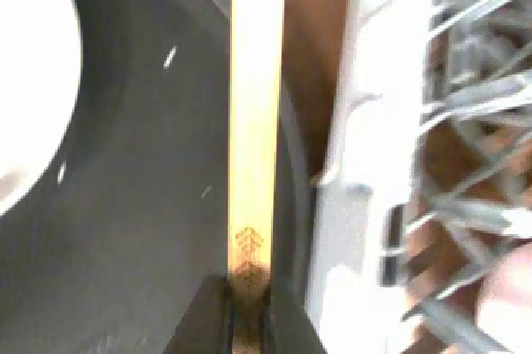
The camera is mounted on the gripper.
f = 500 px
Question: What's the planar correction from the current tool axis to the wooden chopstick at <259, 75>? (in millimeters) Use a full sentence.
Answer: Before approaching the wooden chopstick at <259, 75>, the arm must first move 3 millimeters right and 45 millimeters up.

